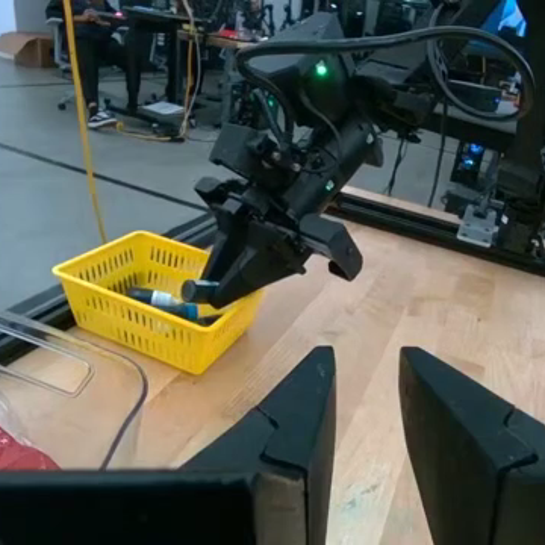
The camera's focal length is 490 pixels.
- Which way to the yellow basket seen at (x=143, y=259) from the tool tip, left or right? Tell me briefly.
- Left, as far as I can tell.
- distance camera the yellow basket
Tell me briefly.
- I'd say 0.486 metres.
